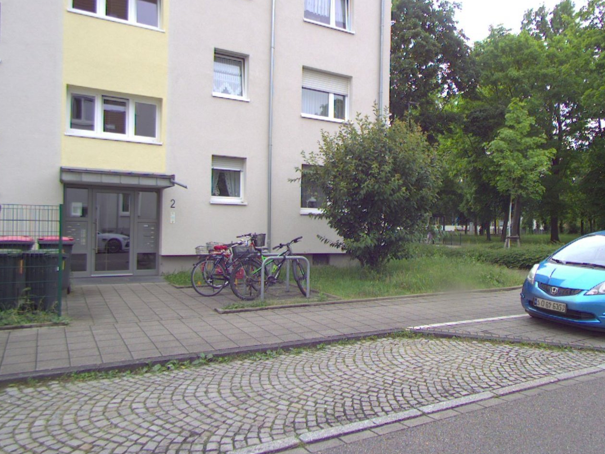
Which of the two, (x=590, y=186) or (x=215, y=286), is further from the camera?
(x=590, y=186)

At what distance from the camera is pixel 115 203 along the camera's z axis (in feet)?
45.4

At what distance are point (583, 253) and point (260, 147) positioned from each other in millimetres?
8468

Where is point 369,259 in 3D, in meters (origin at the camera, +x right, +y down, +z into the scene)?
(1.70, 0.80, 11.93)

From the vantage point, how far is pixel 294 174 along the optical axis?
45.6 feet

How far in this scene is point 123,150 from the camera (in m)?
11.7

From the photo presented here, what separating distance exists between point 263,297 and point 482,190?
3219 centimetres

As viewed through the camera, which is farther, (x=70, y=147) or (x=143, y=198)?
(x=143, y=198)

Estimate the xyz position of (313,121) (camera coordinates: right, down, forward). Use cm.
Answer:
(33, -304, 1414)

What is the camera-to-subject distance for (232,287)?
8.67 metres

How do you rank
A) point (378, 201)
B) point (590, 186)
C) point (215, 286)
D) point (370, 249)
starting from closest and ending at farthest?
1. point (215, 286)
2. point (378, 201)
3. point (370, 249)
4. point (590, 186)

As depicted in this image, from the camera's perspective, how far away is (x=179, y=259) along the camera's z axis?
12614 mm

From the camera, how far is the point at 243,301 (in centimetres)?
799

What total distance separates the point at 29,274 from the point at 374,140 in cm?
765

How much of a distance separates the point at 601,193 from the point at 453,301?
24.3 meters

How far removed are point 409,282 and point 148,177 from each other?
20.7 ft

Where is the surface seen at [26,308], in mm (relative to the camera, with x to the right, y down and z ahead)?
(-3651, 1032, 6521)

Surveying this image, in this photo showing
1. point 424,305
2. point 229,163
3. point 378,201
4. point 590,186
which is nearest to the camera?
point 424,305

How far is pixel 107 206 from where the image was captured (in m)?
13.9

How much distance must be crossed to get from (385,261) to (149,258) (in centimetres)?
663

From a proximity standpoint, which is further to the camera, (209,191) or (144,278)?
(209,191)

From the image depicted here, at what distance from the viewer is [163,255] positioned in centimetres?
1242

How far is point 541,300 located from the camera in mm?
6971
